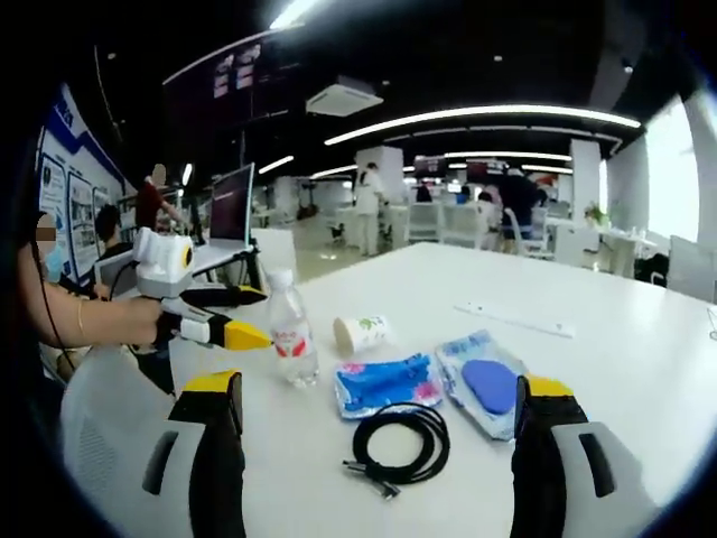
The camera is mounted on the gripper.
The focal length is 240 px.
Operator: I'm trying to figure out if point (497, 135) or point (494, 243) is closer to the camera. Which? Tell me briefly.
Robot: Closer: point (494, 243)
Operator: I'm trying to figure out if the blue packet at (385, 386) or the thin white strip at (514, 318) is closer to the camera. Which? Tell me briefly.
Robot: Closer: the blue packet
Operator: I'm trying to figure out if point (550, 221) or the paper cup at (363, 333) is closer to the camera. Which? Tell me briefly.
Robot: Closer: the paper cup at (363, 333)
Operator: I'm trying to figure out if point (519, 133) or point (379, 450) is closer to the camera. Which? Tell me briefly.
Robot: Closer: point (379, 450)
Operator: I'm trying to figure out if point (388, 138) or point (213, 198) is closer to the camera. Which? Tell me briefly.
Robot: Closer: point (213, 198)
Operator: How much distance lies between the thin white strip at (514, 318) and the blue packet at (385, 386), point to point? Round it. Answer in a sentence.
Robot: I get 0.3 metres.
